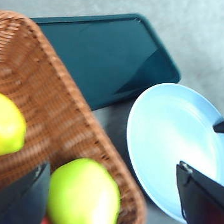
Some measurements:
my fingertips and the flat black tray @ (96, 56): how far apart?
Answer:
13.9 inches from the fingertips.
